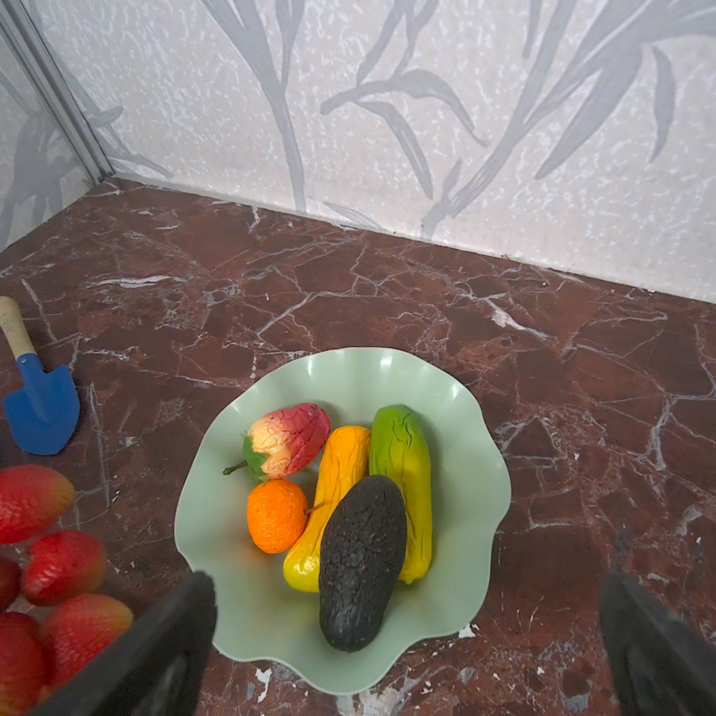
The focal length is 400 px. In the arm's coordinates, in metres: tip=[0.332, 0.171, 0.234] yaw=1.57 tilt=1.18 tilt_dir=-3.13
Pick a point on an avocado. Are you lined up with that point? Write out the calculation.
Avocado: at (364, 535)
Going straight down, the gripper lands at: (412, 681)
Error right in the picture ≈ -0.027 m
Error up in the picture ≈ 0.060 m
Picture right, in the arm's axes = (cos(yaw), sin(yaw)) = (cos(1.57), sin(1.57)) = (0.001, 1.000)
Picture up, in the arm's axes = (-sin(yaw), cos(yaw)) = (-1.000, 0.001)
Move = error right × picture right + error up × picture up = -0.027 × (0.001, 1.000) + 0.060 × (-1.000, 0.001) = (-0.060, -0.027) m
Goal = tip + move = (0.332, 0.171) + (-0.060, -0.027) = (0.272, 0.144) m
Distance to move = √((-0.060)² + (-0.027)²) = 0.066 m
Lined up (within 0.02 m)? 0.066 ≥ 0.02, so no
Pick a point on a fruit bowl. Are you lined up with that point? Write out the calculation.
Fruit bowl: at (356, 381)
Going straight down, the gripper lands at: (412, 681)
Error right in the picture ≈ -0.045 m
Error up in the picture ≈ 0.197 m
Picture right, in the arm's axes = (cos(yaw), sin(yaw)) = (cos(1.57), sin(1.57)) = (0.001, 1.000)
Picture up, in the arm's axes = (-sin(yaw), cos(yaw)) = (-1.000, 0.001)
Move = error right × picture right + error up × picture up = -0.045 × (0.001, 1.000) + 0.197 × (-1.000, 0.001) = (-0.197, -0.045) m
Goal = tip + move = (0.332, 0.171) + (-0.197, -0.045) = (0.135, 0.126) m
Distance to move = √((-0.197)² + (-0.045)²) = 0.202 m
Lined up (within 0.02 m)? 0.202 ≥ 0.02, so no
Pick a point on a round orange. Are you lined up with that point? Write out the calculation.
Round orange: at (277, 503)
Going straight down, the gripper lands at: (412, 681)
Error right in the picture ≈ -0.094 m
Error up in the picture ≈ 0.093 m
Picture right, in the arm's axes = (cos(yaw), sin(yaw)) = (cos(1.57), sin(1.57)) = (0.001, 1.000)
Picture up, in the arm's axes = (-sin(yaw), cos(yaw)) = (-1.000, 0.001)
Move = error right × picture right + error up × picture up = -0.094 × (0.001, 1.000) + 0.093 × (-1.000, 0.001) = (-0.093, -0.094) m
Goal = tip + move = (0.332, 0.171) + (-0.093, -0.094) = (0.239, 0.077) m
Distance to move = √((-0.093)² + (-0.094)²) = 0.132 m
Lined up (within 0.02 m)? 0.132 ≥ 0.02, so no
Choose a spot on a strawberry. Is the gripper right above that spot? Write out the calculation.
Strawberry: at (26, 496)
Going straight down, the gripper lands at: (412, 681)
Error right in the picture ≈ -0.191 m
Error up in the picture ≈ 0.062 m
Picture right, in the arm's axes = (cos(yaw), sin(yaw)) = (cos(1.57), sin(1.57)) = (0.001, 1.000)
Picture up, in the arm's axes = (-sin(yaw), cos(yaw)) = (-1.000, 0.001)
Move = error right × picture right + error up × picture up = -0.191 × (0.001, 1.000) + 0.062 × (-1.000, 0.001) = (-0.062, -0.191) m
Goal = tip + move = (0.332, 0.171) + (-0.062, -0.191) = (0.270, -0.020) m
Distance to move = √((-0.062)² + (-0.191)²) = 0.201 m
Lined up (within 0.02 m)? 0.201 ≥ 0.02, so no
